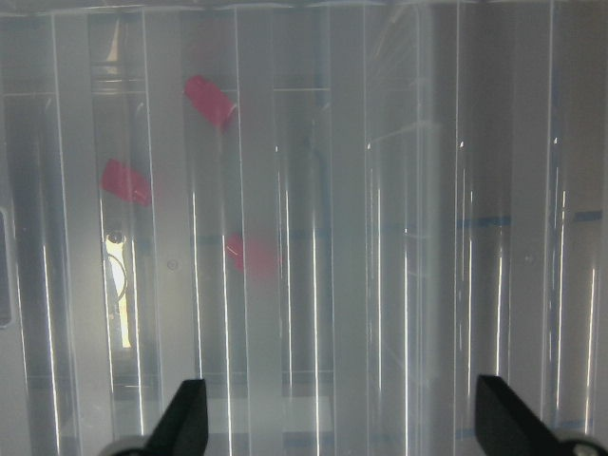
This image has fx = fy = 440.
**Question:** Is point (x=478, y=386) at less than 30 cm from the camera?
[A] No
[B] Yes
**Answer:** B

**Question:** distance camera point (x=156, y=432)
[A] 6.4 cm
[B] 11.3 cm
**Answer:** B

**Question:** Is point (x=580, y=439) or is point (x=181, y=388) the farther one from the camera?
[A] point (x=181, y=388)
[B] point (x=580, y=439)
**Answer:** B

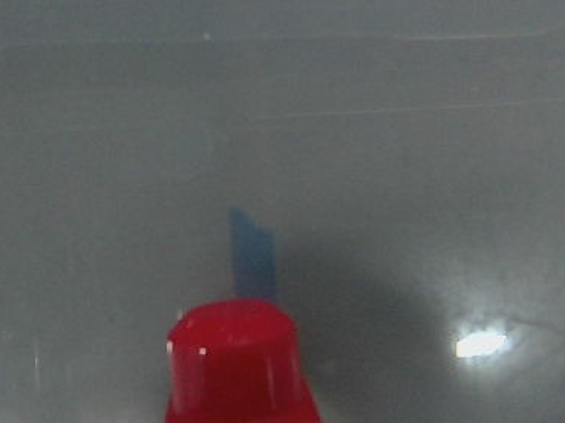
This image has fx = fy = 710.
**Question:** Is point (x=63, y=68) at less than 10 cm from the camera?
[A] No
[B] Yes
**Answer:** A

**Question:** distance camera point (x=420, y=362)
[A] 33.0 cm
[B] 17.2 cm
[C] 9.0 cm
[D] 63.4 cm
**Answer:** B

